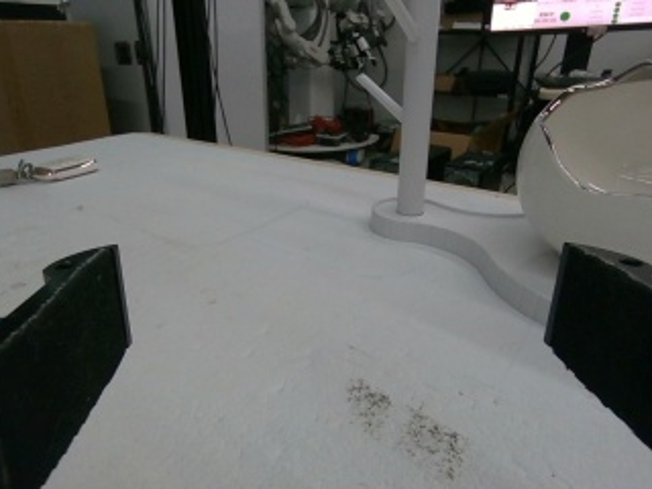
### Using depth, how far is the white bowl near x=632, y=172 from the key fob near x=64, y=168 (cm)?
53.0 cm

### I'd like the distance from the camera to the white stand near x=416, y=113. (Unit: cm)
31.0 cm

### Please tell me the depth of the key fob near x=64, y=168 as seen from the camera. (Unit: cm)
48.6 cm

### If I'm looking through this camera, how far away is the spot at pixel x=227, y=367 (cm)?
19.9 cm

